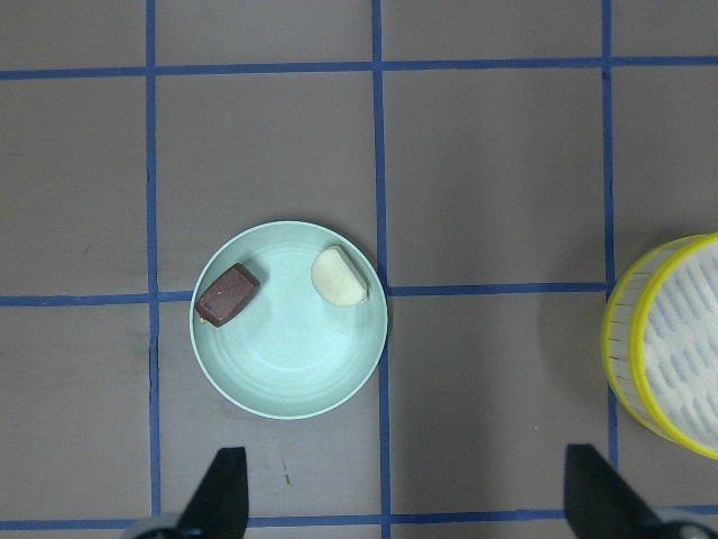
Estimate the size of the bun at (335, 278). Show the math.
True size ≈ 6.1 cm
Opposite edges: (320, 252), (352, 305)
Apparent size = √((352 - 320)² + (305 - 252)²) = 62 px
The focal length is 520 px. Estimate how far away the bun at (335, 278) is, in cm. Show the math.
Depth = focal length · true size / apparent size = 520 · 6.1 / 62 = 51.2 cm
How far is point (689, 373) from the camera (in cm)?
46.4
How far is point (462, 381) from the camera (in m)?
0.550
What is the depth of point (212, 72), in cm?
55.6
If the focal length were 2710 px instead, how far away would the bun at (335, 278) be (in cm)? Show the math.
Depth = focal length · true size / apparent size = 2710 · 6.1 / 62 = 266.6 cm
